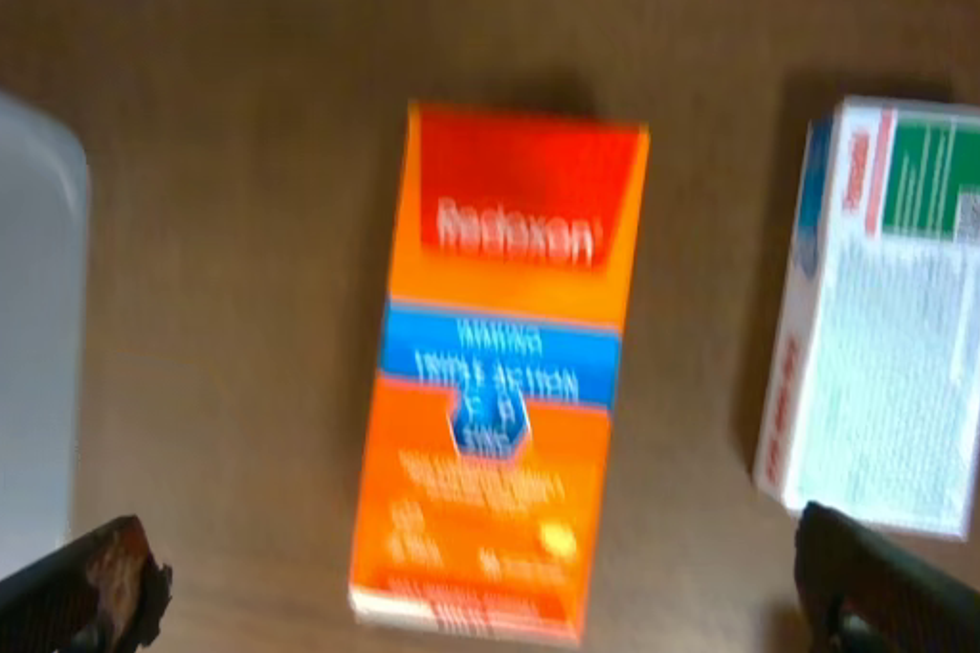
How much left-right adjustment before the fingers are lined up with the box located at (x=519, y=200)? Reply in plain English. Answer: It comes to 0.020 metres to the right.
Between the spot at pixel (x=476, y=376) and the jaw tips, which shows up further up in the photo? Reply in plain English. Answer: The spot at pixel (x=476, y=376) is further up in the photo.
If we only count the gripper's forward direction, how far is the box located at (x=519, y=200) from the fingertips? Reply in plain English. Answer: The box located at (x=519, y=200): 0.103 metres.
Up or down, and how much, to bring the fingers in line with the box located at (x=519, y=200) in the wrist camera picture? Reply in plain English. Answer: Approximately 0.030 metres up.
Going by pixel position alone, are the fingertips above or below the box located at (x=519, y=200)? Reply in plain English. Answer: The fingertips appear below the box located at (x=519, y=200) in the photo.
